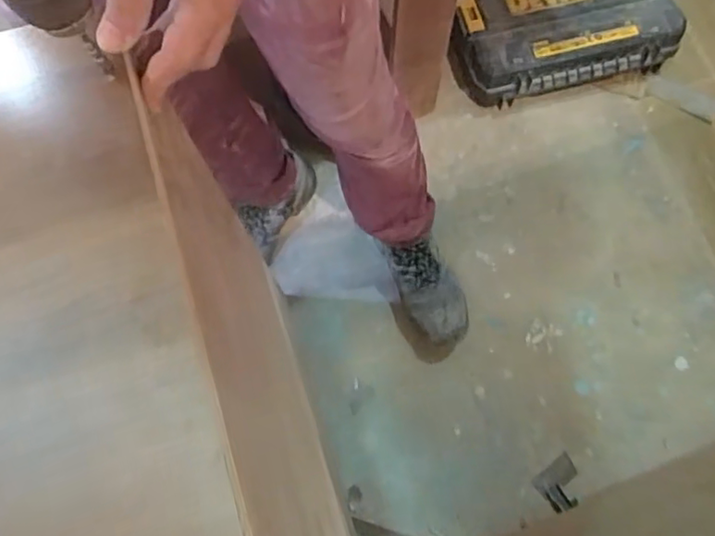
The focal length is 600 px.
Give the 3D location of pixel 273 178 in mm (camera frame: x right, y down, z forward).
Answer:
(-133, -141, 952)

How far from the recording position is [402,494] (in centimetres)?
102.9

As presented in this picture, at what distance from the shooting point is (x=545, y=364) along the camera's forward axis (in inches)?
42.53

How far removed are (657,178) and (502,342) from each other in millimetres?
456

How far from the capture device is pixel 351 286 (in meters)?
1.118

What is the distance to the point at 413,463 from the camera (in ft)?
3.429

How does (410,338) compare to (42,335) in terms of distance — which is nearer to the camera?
(42,335)

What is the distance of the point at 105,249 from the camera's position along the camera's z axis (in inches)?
13.77

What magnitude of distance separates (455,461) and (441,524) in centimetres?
10.4

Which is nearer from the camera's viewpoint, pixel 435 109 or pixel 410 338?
pixel 410 338

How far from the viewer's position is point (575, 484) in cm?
101.5

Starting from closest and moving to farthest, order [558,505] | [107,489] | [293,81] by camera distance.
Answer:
[107,489]
[293,81]
[558,505]

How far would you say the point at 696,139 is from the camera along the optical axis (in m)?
1.206

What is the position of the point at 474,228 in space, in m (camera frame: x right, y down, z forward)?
(0.224, -0.076, 1.147)

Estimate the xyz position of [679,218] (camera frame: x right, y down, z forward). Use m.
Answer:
(0.619, -0.095, 1.140)

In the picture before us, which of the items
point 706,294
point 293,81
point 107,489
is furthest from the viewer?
point 706,294

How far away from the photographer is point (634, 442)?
3.391 feet

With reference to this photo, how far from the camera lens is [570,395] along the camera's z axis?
1069mm

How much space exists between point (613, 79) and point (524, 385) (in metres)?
0.639

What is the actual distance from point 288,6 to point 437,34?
0.522 m

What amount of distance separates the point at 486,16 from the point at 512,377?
0.681 m

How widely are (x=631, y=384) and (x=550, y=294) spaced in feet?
0.693

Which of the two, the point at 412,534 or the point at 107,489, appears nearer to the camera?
the point at 107,489
